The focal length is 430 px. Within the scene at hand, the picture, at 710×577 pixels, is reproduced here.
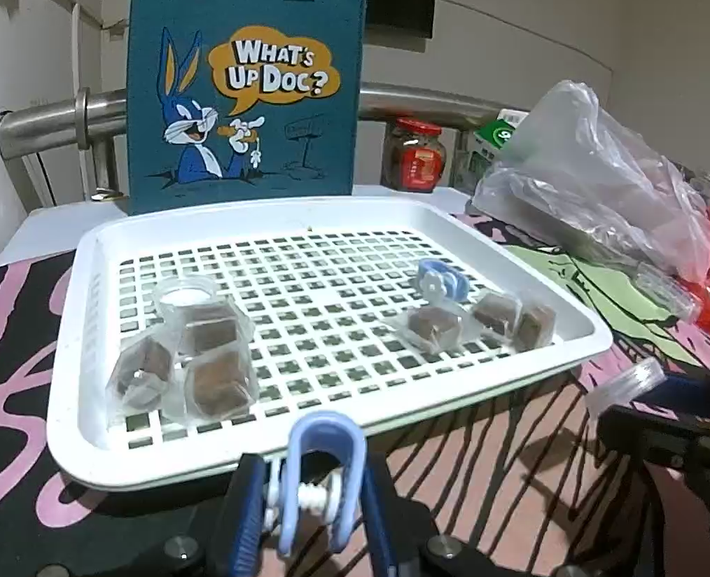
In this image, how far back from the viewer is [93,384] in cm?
16.9

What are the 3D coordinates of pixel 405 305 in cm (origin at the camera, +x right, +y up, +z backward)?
(3.4, -1.1, -28.6)

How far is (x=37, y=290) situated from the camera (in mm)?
270

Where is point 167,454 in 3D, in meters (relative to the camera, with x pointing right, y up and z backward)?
(-0.063, -0.055, -0.128)

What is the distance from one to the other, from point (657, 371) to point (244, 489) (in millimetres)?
175

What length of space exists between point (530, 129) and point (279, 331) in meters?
0.429

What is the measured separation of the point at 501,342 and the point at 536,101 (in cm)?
220.5

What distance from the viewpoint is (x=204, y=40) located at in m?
0.383

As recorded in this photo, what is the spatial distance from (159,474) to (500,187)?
49.1 cm

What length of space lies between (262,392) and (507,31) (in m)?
2.191

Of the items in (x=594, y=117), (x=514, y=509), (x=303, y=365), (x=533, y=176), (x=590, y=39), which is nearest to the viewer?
(x=514, y=509)

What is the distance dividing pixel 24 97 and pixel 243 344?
0.589 meters

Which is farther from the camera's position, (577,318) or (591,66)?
(591,66)

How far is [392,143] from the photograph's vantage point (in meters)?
0.595

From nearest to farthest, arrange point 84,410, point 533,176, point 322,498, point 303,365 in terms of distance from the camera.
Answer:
point 322,498 < point 84,410 < point 303,365 < point 533,176

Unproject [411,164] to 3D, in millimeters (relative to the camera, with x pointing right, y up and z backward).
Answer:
(80, 174, -584)

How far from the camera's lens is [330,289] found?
294 mm

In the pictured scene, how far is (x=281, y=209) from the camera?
368 mm

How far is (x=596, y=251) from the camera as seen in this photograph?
1.472 feet

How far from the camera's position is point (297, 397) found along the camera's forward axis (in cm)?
19.7

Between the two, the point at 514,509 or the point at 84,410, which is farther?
the point at 514,509

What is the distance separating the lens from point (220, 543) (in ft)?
0.242

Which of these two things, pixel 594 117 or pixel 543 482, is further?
pixel 594 117
